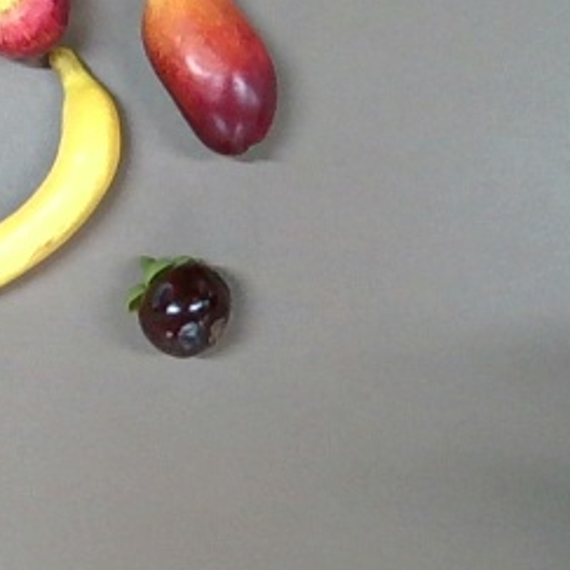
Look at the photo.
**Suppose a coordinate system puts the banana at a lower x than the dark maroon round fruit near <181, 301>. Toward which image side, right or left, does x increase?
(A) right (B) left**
A

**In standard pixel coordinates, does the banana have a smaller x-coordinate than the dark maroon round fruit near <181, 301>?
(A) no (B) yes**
B

